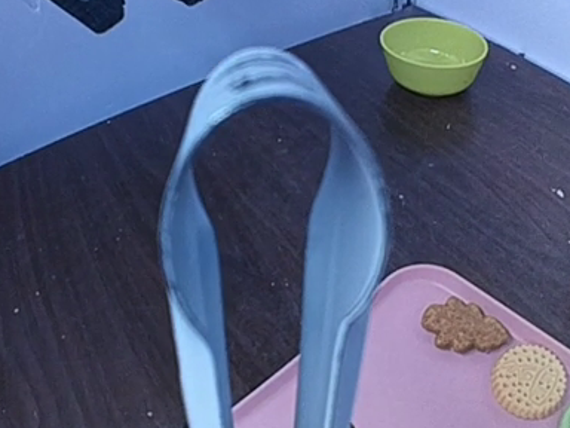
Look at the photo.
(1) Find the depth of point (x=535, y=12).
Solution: Around 21.0 inches.
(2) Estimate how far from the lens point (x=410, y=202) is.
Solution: Around 15.6 inches.
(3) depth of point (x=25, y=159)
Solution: Around 18.9 inches.
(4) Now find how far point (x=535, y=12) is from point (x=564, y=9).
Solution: Around 1.8 inches.
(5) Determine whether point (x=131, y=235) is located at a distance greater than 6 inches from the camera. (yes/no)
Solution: Yes.
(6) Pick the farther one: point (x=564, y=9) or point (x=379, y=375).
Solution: Point (x=564, y=9).
